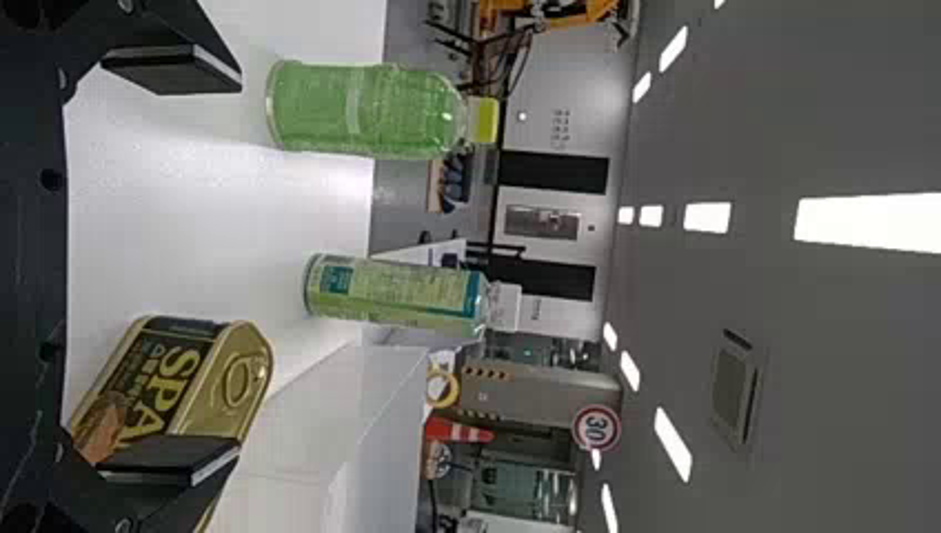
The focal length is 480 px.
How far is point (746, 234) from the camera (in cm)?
399.4
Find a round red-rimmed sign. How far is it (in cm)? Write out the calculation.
Position in the image: (598, 427)
Edges: (573, 427), (620, 427)
Size in pixels = 620 - 573 = 47 px
Real size ≈ 44.4 cm
Distance = focal length × real size / size in pixels = 480 × 44.4 / 47 = 453.4 cm
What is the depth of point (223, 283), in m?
0.297
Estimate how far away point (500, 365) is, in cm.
851.7
